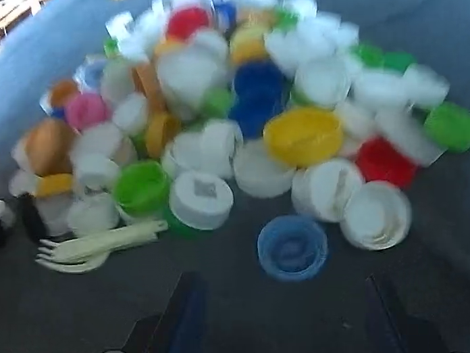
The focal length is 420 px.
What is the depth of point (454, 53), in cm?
28.0
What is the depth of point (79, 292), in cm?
18.4
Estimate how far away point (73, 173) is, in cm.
22.5
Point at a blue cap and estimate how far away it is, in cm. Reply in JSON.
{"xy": [292, 247], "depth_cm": 18.2}
